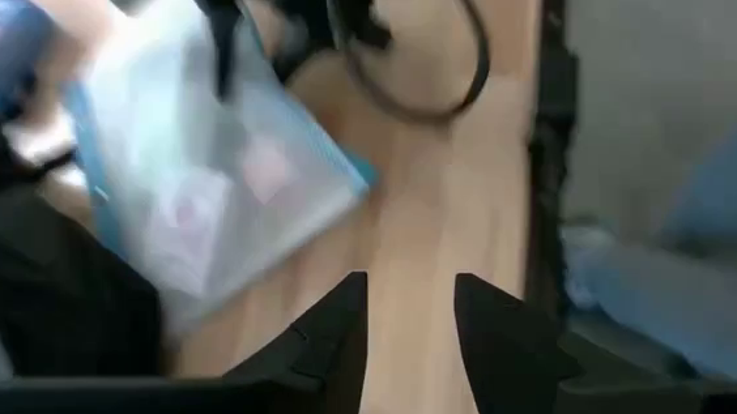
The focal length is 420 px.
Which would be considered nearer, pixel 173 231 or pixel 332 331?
pixel 332 331

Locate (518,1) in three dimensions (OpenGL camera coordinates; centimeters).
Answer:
(11.8, 16.1, -33.2)

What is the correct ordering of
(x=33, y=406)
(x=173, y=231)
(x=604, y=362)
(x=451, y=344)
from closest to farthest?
(x=33, y=406) < (x=604, y=362) < (x=451, y=344) < (x=173, y=231)

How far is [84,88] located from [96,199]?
13.8 centimetres

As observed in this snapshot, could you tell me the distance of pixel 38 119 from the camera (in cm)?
47.2

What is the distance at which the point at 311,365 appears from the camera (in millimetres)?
59

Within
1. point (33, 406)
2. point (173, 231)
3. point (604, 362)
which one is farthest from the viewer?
point (173, 231)

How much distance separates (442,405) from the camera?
249mm

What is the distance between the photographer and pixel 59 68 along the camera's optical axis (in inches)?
19.50

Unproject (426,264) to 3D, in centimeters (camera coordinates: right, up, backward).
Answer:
(3.9, -3.8, -28.1)

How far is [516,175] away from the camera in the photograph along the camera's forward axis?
0.931 ft

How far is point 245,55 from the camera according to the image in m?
0.303

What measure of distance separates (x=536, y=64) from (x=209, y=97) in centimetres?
27.8

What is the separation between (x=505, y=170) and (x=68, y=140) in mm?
440

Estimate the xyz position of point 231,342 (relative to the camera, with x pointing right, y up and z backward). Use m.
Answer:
(-0.099, -0.099, -0.306)

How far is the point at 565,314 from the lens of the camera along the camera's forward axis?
0.813 ft

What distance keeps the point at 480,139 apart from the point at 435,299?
11.8 cm

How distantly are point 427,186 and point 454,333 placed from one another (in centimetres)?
10.2

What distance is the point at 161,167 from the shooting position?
14.68 inches

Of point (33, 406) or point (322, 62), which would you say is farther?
point (322, 62)

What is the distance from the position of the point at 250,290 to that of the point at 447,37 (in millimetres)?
252

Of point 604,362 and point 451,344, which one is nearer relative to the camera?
point 604,362

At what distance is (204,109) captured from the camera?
38.2 cm
